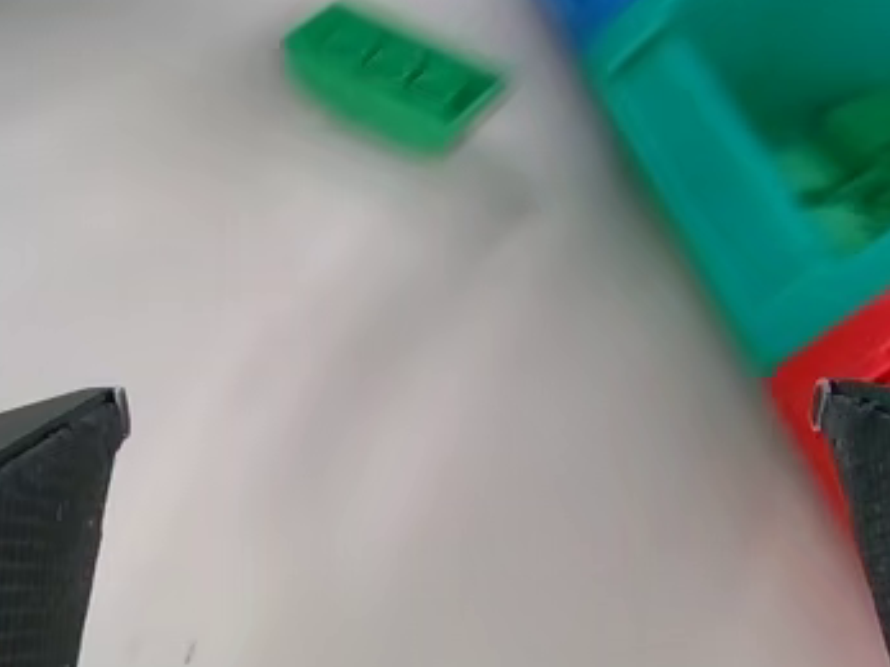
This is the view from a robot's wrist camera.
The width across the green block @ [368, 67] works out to 3.0 cm.
